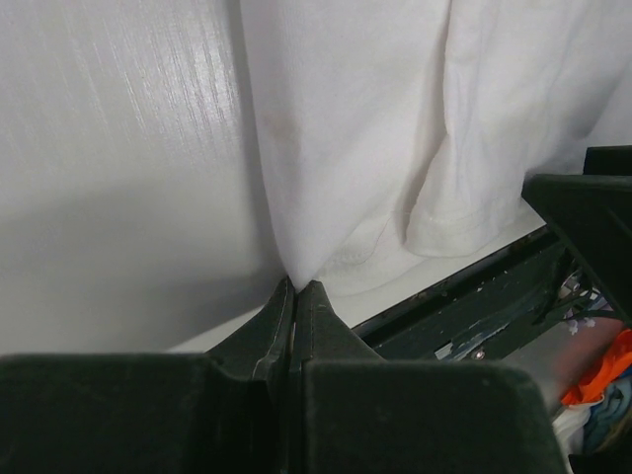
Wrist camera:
Depth reading at the point at (421, 213)?
Options: 22 centimeters | 10 centimeters | 15 centimeters
Answer: 15 centimeters
Estimate how far from the lens the point at (414, 68) is.
Options: 12 centimeters | 44 centimeters | 6 centimeters | 23 centimeters
Answer: 12 centimeters
Determine whether the point at (410, 132) is positioned farther from the camera than the point at (91, 172).
Options: No | Yes
Answer: Yes
